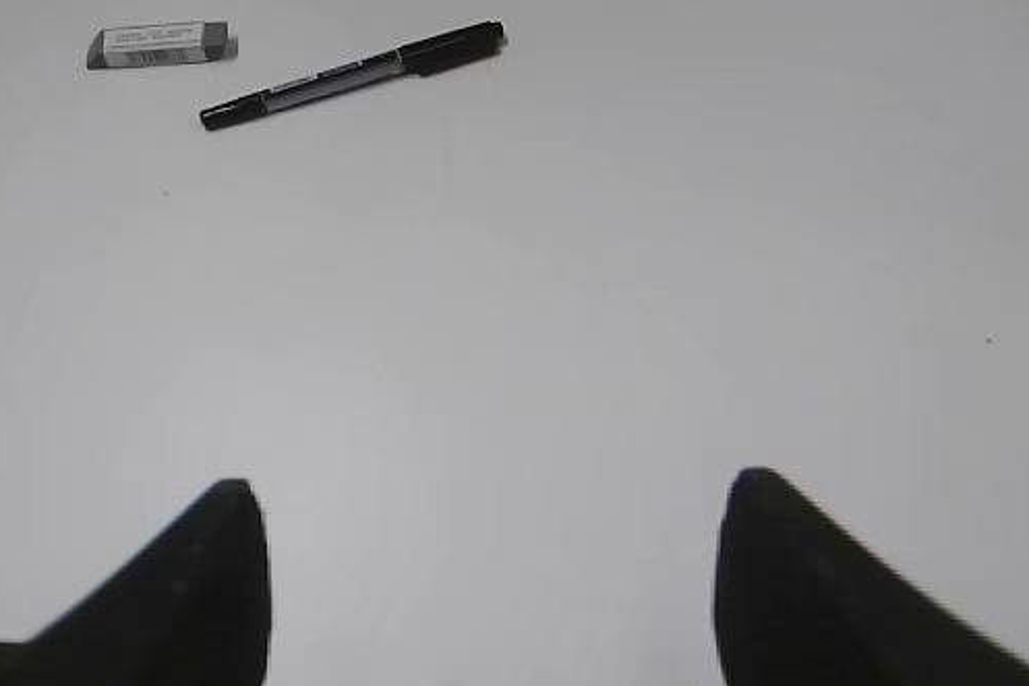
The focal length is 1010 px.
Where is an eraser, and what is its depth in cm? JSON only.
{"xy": [162, 46], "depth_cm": 45.0}
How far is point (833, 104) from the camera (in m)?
0.440
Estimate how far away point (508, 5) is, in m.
0.474
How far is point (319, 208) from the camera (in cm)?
41.6
